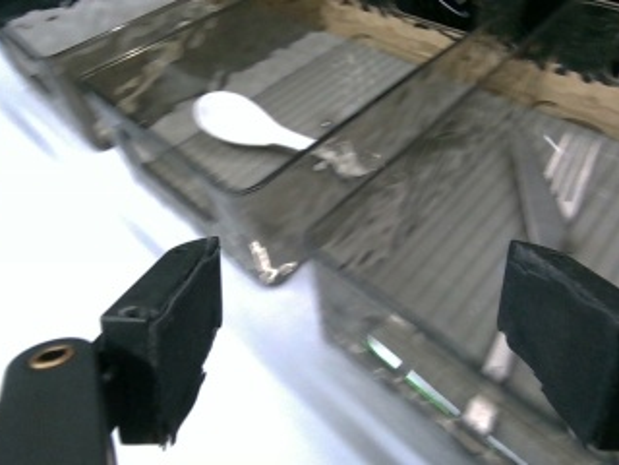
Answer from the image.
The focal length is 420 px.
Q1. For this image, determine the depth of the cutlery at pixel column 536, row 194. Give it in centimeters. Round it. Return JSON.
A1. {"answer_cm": 26}

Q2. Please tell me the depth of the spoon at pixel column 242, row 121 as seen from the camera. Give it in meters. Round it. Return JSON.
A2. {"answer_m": 0.31}

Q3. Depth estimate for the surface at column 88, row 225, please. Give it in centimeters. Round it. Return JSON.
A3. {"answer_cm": 28}

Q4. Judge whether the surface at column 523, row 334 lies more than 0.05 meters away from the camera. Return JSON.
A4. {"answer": true}

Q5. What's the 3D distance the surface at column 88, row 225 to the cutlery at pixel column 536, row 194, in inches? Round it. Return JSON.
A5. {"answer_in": 11}

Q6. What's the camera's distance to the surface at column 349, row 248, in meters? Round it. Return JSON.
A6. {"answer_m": 0.20}

